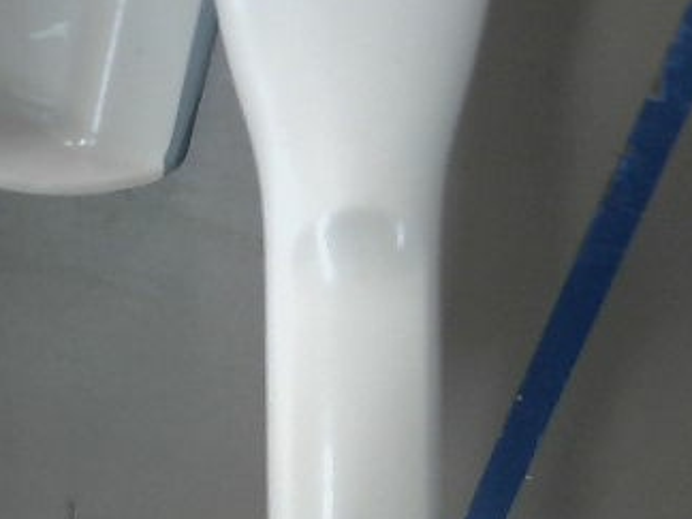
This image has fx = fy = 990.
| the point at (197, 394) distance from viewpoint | 24.7 cm |
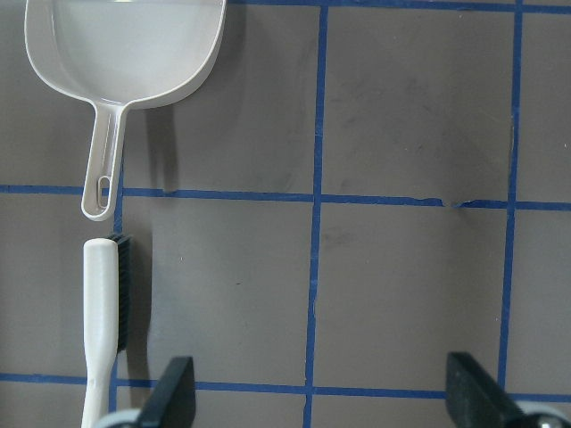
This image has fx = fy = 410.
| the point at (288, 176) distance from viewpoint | 50.5 cm |
